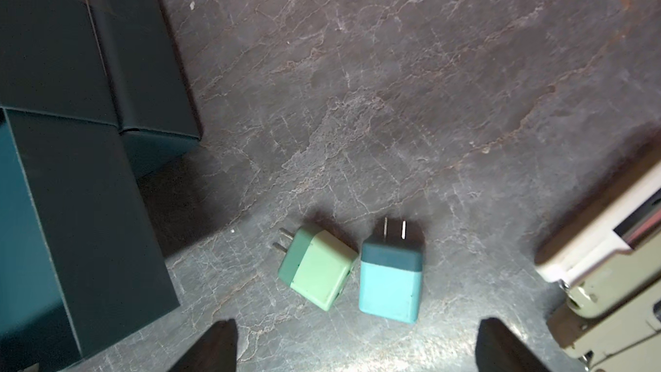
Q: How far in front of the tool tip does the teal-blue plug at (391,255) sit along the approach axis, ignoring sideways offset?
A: Still 10.2 centimetres.
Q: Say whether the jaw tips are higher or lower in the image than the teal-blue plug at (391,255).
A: The jaw tips are lower in the image.
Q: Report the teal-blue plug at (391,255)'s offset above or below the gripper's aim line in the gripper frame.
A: Move 6.3 centimetres down.
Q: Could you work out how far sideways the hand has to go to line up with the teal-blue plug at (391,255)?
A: Estimate: 2.5 centimetres to the right.
